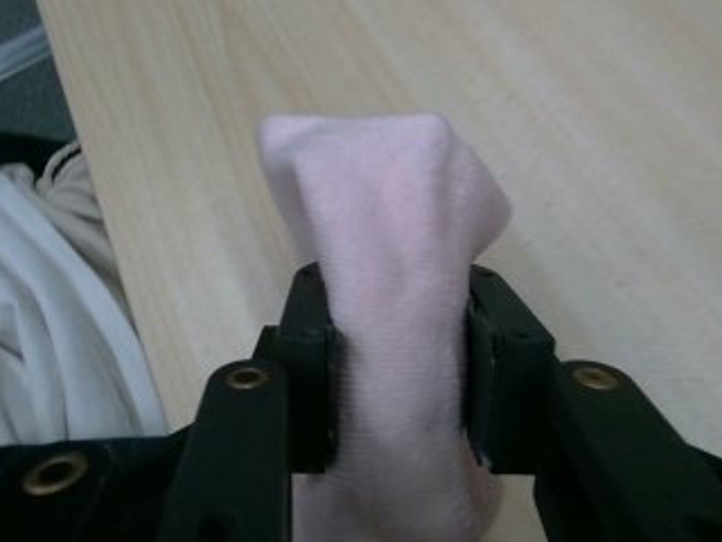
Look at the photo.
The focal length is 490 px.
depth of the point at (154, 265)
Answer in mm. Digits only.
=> 150
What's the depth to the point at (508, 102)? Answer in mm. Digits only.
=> 147
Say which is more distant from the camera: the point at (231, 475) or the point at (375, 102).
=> point at (375, 102)
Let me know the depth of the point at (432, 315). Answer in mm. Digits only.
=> 83
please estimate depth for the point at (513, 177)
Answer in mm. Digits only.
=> 140
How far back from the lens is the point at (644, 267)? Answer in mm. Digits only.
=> 126
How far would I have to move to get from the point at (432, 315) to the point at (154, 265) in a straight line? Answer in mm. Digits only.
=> 102
